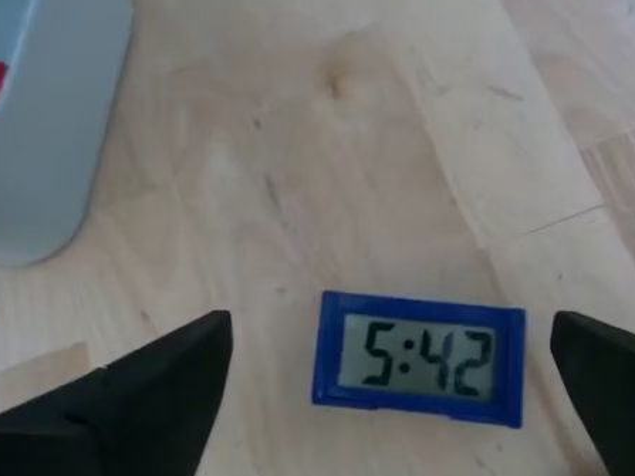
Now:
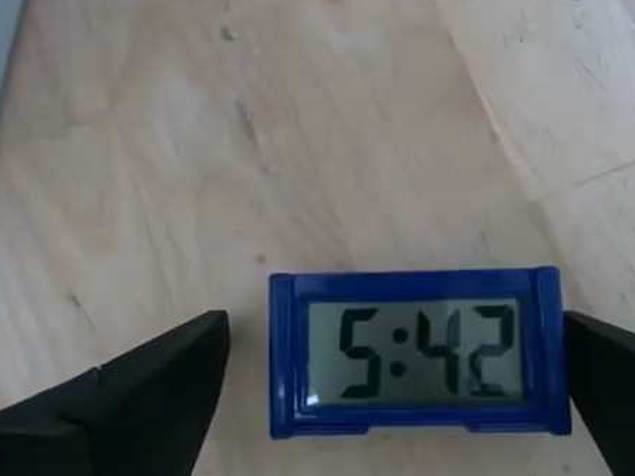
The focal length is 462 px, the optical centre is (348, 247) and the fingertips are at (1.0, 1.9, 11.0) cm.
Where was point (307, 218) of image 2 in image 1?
[315, 260]
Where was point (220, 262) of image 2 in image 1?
[251, 292]
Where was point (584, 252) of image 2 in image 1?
[519, 287]
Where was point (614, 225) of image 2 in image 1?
[541, 268]
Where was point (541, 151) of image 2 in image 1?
[489, 212]
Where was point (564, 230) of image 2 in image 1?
[504, 271]
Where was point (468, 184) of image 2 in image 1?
[432, 235]
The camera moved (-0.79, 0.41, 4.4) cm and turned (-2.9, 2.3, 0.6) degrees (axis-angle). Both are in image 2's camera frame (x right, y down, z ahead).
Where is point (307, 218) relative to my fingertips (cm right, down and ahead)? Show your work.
Match in image 1: (315, 260)
Lens distortion: small
Corrected for the turn = (315, 260) rotated by (2.9, -2.3, -0.6) degrees = (296, 237)
Disparity in y = 237 − 218 = 19 px
Pixels from centre = 237 − 247 = -10 px
Depth = (focal length × move down − pixels from centre × move ahead) ÷ disparity = (462 × 0.41 − (-10) × 4.4) ÷ 19 = (189.42 − (-44)) ÷ 19 = 233.42 ÷ 19 = 12.3 cm
Right of the camera = (x − centre x) × depth ÷ focal length = (307 − 348) × 12.3 ÷ 462 = -1.1 cm
Down from the camera = (y − centre y) × depth ÷ focal length = (218 − 247) × 12.3 ÷ 462 = -0.8 cm
From the fingertips = (right, down, depth) − fingertips = (-1.1, -0.8, 12.3) − (1.0, 1.9, 11.0) = (-2.1, -2.7, 1.3) cm
Between the fingers? no
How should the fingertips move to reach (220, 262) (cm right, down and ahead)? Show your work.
Match in image 1: (251, 292)
Lens distortion: small, but the shift is too small to rely on once the turn is undone
Estimated depth ≈ 12.0 cm
Right of the camera = (x − centre x) × depth ÷ focal length = (220 − 348) × 12.0 ÷ 462 = -3.3 cm
Down from the camera = (y − centre y) × depth ÷ focal length = (262 − 247) × 12.0 ÷ 462 = 0.4 cm
From the fingertips = (right, down, depth) − fingertips = (-3.3, 0.4, 12.0) − (1.0, 1.9, 11.0) = (-4.3, -1.5, 1.0) cm
Between the fingers? maybe
